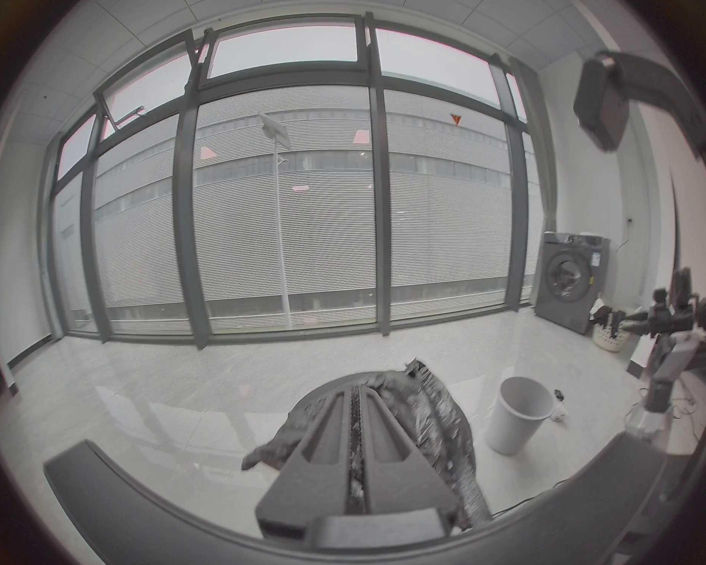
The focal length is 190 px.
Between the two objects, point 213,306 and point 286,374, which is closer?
point 286,374

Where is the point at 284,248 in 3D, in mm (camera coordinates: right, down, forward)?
(-490, -246, 1343)

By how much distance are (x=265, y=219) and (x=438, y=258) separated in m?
1.38

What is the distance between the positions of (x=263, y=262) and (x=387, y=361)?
109.5cm

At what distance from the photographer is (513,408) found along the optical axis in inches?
22.38

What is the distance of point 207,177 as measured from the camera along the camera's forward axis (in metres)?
1.12

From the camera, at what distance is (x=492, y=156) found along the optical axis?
1.40 meters

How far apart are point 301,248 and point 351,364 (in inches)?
33.77

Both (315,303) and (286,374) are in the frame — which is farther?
(315,303)

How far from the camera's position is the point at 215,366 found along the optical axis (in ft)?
3.51

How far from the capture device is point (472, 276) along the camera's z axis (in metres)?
1.65

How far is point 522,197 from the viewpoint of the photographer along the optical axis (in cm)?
143.7

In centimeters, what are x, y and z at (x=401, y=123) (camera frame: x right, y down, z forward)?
(37.6, -122.7, 122.8)

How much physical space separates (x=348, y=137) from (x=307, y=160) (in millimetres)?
347

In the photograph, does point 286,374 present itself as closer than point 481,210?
Yes

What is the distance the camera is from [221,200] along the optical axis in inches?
46.72

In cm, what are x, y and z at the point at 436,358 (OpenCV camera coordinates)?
(53.8, 48.3, 114.0)

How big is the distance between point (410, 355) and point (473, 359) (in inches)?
16.43

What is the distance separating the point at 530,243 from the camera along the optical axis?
1.60 m

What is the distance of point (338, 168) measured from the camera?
4.150ft

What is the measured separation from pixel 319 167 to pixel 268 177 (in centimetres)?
36.5
